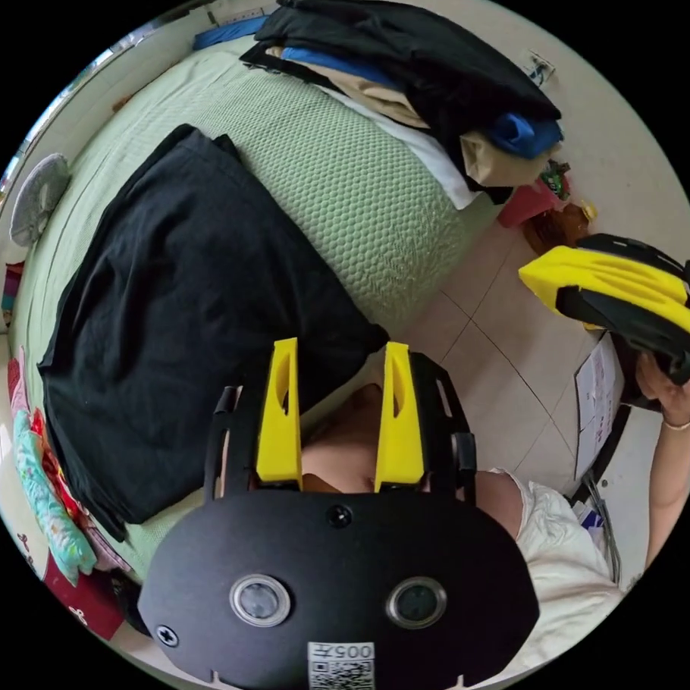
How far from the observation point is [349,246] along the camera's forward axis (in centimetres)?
19.2

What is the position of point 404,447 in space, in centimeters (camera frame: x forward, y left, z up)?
(6.9, -2.1, -3.6)

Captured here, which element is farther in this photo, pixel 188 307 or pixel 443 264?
pixel 443 264

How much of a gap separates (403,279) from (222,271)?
184 mm

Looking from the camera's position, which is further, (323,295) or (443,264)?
(443,264)

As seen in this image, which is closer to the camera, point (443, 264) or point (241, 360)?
point (241, 360)

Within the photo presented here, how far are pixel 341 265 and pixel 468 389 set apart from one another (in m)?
0.779

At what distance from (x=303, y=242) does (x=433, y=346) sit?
673 millimetres

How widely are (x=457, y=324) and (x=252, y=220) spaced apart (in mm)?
763

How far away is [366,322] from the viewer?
0.203 m

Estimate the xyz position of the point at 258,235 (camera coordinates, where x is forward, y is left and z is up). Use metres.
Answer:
(0.175, 0.080, 0.103)

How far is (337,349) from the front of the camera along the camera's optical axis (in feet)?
0.657

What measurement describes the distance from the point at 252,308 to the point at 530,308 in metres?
1.087

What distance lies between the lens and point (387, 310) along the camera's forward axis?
0.227m

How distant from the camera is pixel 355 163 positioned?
0.183 metres

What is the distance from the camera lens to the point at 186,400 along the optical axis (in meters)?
0.183

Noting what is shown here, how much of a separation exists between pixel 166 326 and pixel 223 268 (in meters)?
0.098

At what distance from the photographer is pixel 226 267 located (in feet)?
0.592

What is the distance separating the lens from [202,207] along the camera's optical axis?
17.5 centimetres

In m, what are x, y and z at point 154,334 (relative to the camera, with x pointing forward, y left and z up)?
(0.190, 0.223, 0.015)

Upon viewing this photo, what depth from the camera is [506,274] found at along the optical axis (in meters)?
0.735
